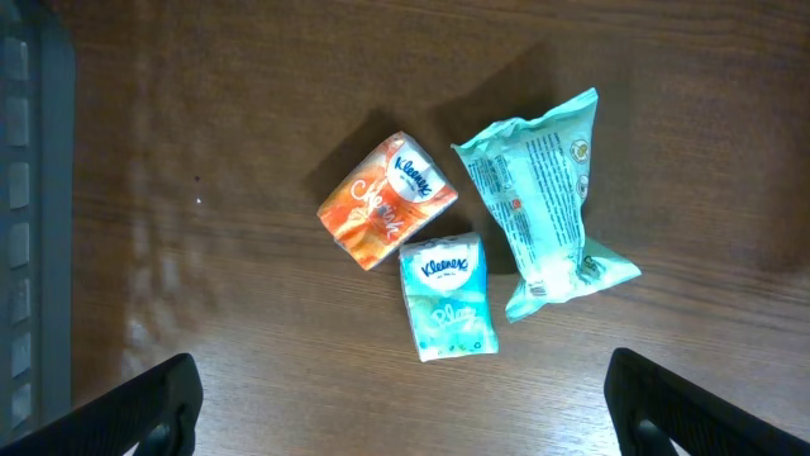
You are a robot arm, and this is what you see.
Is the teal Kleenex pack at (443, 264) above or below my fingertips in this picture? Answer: above
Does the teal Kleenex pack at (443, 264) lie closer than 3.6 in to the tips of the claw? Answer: no
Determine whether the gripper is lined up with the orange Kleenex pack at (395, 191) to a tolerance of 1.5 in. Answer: yes
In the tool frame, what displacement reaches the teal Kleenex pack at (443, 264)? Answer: 2.3 cm right, 5.7 cm down and 14.6 cm forward
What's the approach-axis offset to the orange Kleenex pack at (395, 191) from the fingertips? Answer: 16.5 cm
